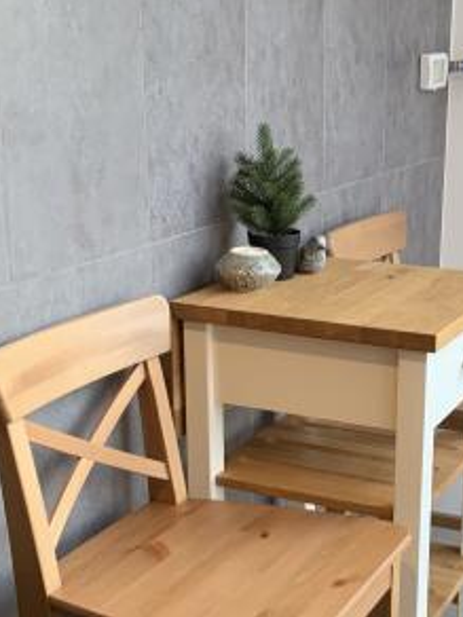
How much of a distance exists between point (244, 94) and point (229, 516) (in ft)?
2.44

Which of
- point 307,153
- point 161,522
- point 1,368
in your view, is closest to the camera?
point 1,368

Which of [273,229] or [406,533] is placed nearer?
[406,533]

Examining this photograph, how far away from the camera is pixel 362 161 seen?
2433 mm

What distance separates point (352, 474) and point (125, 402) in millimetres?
423

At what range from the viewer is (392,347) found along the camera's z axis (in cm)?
160

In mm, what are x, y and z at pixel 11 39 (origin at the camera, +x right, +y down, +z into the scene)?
(-272, -334, 1449)

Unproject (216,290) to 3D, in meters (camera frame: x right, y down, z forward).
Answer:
(-0.02, -0.03, 1.84)

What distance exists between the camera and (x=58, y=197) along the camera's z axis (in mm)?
1557

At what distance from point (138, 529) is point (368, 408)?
15.1 inches

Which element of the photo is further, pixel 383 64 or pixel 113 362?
pixel 383 64

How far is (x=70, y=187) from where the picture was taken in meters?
1.58

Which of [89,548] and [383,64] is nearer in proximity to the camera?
[89,548]

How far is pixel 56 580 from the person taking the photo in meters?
1.44

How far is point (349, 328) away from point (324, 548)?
0.32 meters

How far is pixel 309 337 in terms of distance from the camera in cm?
167

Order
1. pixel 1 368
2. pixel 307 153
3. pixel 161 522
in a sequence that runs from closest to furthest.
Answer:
pixel 1 368, pixel 161 522, pixel 307 153

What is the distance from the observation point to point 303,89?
84.7 inches

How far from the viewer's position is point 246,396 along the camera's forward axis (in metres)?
1.76

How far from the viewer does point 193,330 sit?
1.77 m

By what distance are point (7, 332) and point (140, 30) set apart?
1.66 ft

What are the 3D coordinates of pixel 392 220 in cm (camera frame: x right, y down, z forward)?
(35, -19, 243)

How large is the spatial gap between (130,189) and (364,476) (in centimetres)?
59
